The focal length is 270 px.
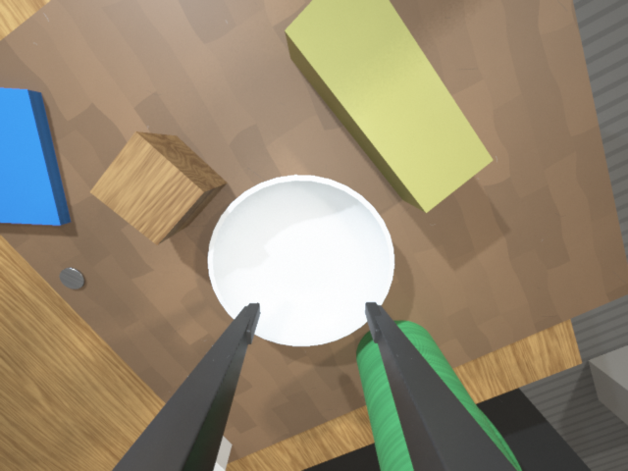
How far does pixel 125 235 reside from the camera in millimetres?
207

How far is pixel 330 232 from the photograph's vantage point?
8.06 inches

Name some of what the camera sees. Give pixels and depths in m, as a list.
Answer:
- cube [158, 184]: 0.151 m
- coin [72, 278]: 0.216 m
- bowl [301, 259]: 0.211 m
- block [387, 96]: 0.141 m

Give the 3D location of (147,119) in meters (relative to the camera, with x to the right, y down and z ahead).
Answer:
(-0.114, -0.080, 0.182)

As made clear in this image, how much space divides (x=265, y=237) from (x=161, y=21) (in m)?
0.152

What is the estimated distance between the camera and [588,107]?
184 millimetres

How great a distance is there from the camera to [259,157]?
191 millimetres

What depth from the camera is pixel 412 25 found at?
6.61 inches

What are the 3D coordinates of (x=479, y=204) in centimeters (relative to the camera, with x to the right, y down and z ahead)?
(12.6, -2.4, 20.4)

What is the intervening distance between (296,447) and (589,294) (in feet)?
1.033

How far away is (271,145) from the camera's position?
18.9 cm

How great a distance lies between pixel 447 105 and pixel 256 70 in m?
0.120

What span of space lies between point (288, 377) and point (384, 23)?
0.900 feet

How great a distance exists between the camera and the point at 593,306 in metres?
0.233

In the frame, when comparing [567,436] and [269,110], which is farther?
[567,436]

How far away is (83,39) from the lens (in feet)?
0.551

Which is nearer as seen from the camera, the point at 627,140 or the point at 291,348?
the point at 291,348
